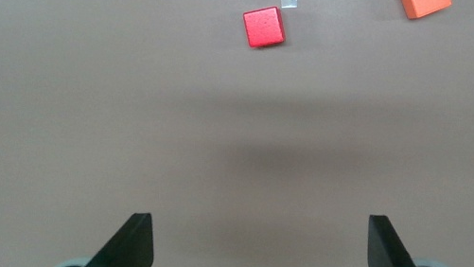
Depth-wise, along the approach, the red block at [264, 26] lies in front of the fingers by 37 centimetres.
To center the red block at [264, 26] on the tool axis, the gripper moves 2 centimetres left and 11 centimetres up.
